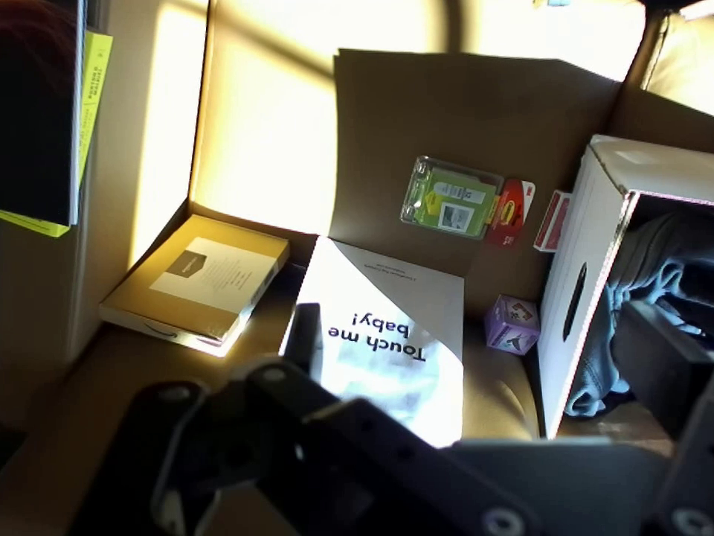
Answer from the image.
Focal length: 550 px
How far away does point (637, 205) sit from the point where this was shot in inches? In camera coordinates, point (637, 205) has a depth of 24.2 in.
Distance of point (469, 164) from the lens in inches? Point (469, 164) sits 29.6 in from the camera.
Is point (422, 266) nearer to the camera than point (176, 362), or the other way round? Of point (176, 362) and point (422, 266), the one in front from the camera's view is point (176, 362).
depth of point (480, 113)
Use inches. Measured from the camera, point (480, 113) is 28.7 in away.
How far away from the viewer does point (462, 388) sit in inches? Point (462, 388) has a depth from the camera of 27.9 in.
At what distance from the camera does point (558, 304) appear in inches? The z-distance from the camera to point (558, 304) is 28.4 in.
